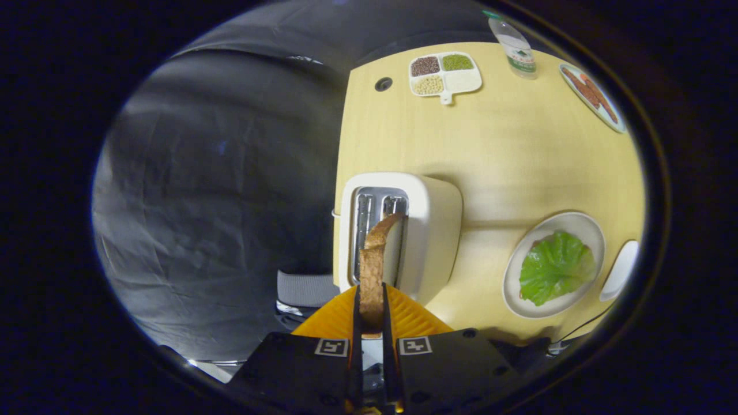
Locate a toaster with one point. [430, 231]
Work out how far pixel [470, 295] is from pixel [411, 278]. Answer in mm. 205 millimetres
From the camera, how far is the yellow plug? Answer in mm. I can't spot any yellow plug.
